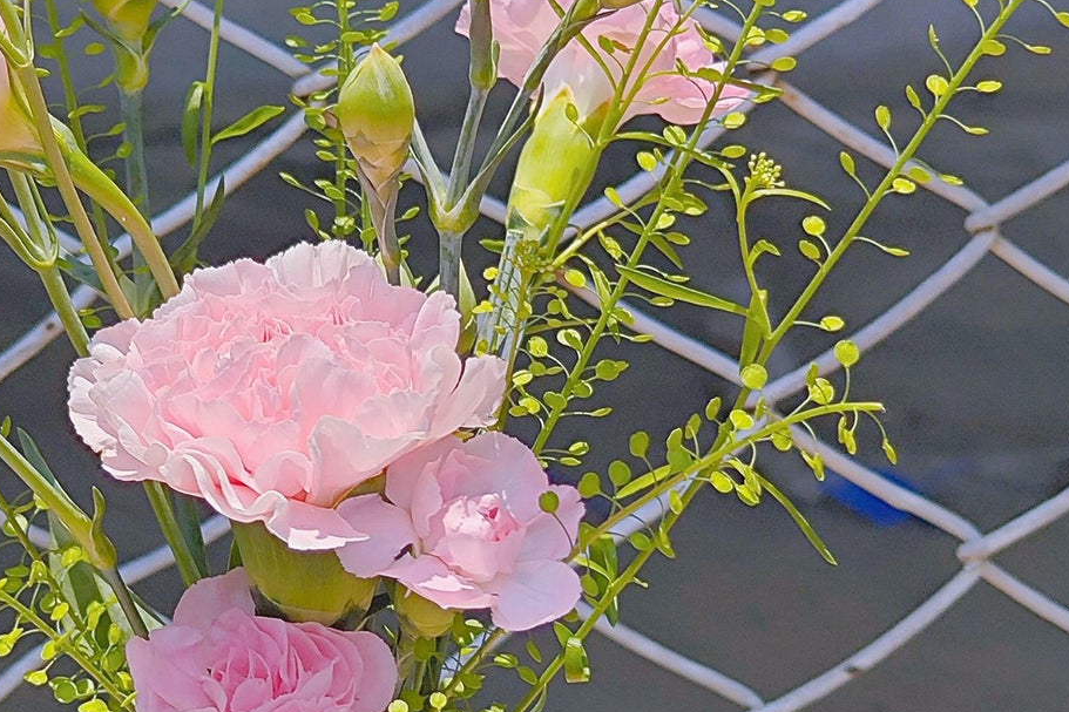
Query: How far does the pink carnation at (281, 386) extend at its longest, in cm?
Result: About 6.5 cm.
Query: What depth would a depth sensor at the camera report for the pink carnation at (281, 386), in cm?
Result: 40.1 cm from the camera.
